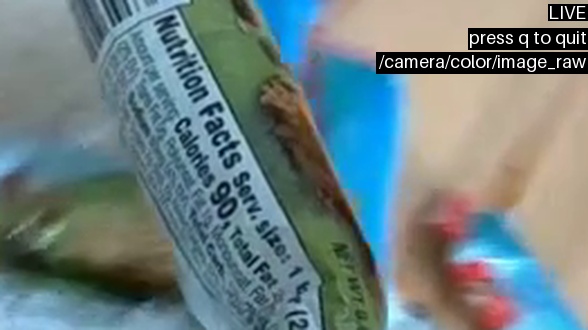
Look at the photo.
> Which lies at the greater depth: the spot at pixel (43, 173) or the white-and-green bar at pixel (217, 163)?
I think the spot at pixel (43, 173).
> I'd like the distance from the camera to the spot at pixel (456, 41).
Close to 0.31 meters.
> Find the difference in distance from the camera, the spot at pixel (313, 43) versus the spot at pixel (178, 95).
I'd say 0.12 meters.
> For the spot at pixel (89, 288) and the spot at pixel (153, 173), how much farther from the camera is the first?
The spot at pixel (89, 288) is 0.04 meters farther back.
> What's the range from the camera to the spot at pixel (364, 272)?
It's 0.10 meters away.
